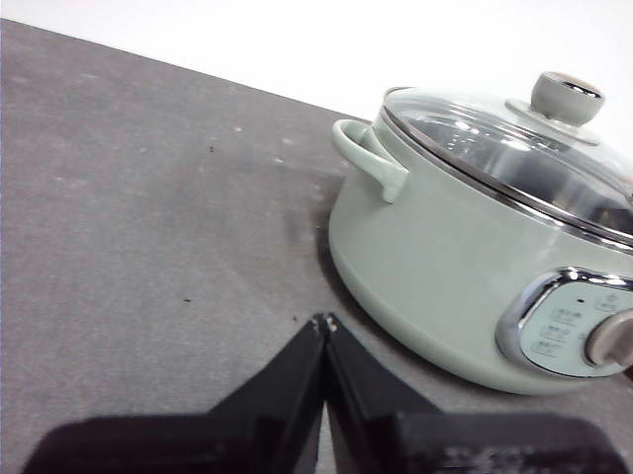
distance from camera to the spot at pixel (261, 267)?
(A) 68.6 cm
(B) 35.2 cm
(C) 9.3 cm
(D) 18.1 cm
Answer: B
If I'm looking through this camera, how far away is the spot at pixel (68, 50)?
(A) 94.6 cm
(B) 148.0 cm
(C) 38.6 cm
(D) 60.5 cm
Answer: D
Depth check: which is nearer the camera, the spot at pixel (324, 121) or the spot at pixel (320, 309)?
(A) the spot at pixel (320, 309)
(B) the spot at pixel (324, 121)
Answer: A
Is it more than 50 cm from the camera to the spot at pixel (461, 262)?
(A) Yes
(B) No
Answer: B
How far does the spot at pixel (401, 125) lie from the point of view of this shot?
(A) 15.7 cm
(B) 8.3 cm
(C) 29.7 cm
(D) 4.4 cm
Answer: C
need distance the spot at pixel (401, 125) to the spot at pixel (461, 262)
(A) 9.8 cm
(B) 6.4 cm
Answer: A
